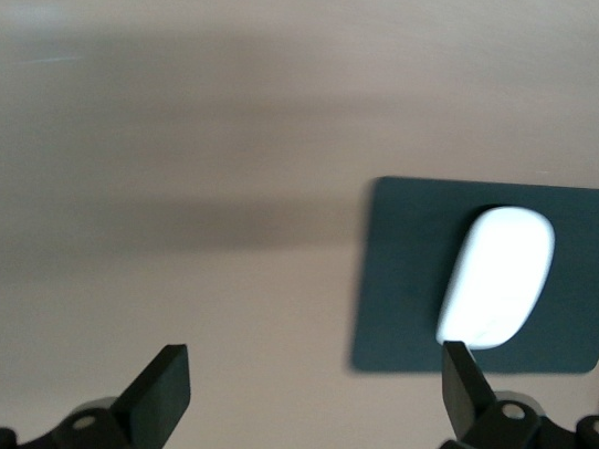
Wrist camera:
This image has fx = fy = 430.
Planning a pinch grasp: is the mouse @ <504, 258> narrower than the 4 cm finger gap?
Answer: No
